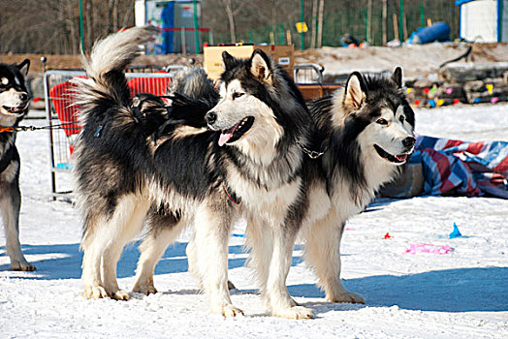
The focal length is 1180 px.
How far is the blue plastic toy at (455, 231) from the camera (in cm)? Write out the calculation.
Edges: (455, 222), (455, 238)
Actual span ≈ 15.0 cm
Apparent span = 238 − 222 = 16 px
Depth = focal length × actual span ÷ apparent span = 1180 × 15.0 ÷ 16 = 1106.2 cm
